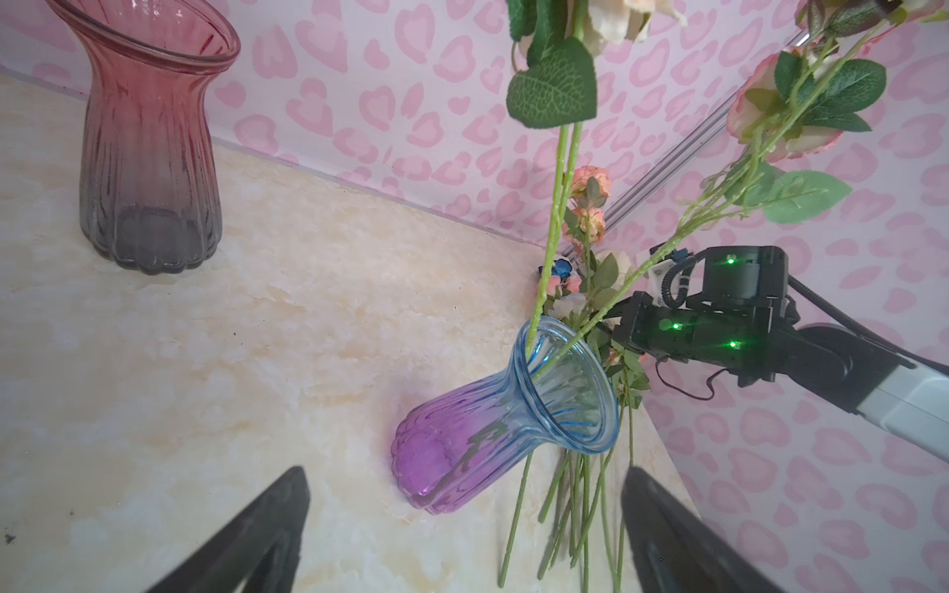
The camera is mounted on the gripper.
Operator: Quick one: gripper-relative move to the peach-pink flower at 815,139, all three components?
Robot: 27.0 cm to the right; 7.4 cm up; 20.8 cm forward.
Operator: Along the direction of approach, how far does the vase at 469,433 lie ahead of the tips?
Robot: 14.4 cm.
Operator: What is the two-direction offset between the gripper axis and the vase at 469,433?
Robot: 0.9 cm to the right; 13.8 cm down.
